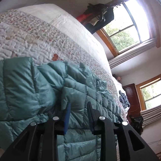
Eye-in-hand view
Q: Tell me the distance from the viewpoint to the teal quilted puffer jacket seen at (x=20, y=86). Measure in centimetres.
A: 9.1 cm
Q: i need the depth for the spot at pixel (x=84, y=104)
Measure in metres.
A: 0.179 m
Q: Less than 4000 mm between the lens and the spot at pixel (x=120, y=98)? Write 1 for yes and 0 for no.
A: 1
